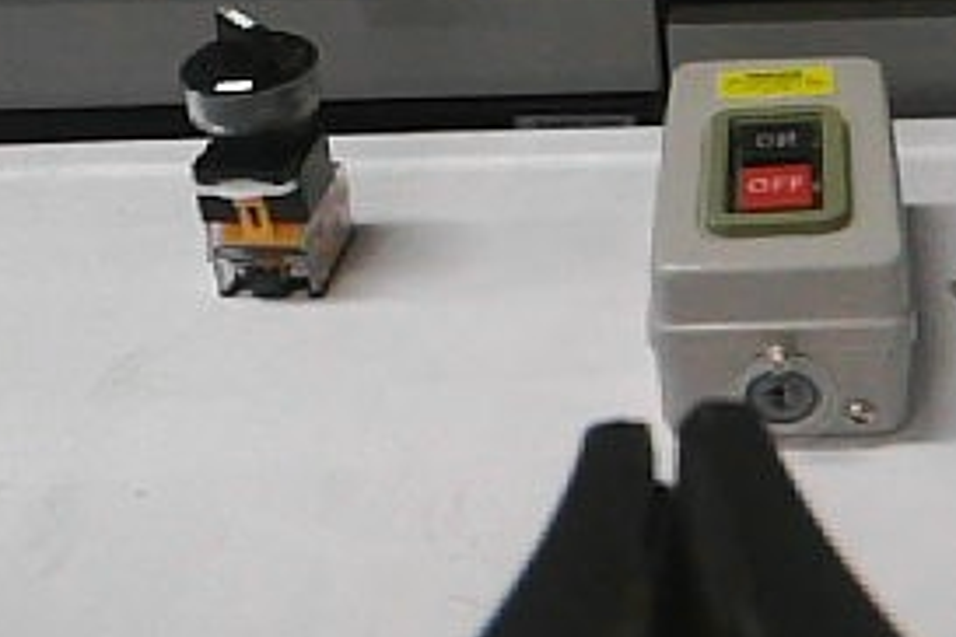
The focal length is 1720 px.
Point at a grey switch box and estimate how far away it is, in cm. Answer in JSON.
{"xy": [775, 243], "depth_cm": 38.0}
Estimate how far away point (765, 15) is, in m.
0.52
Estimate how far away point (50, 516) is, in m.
0.39
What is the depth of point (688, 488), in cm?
10.0
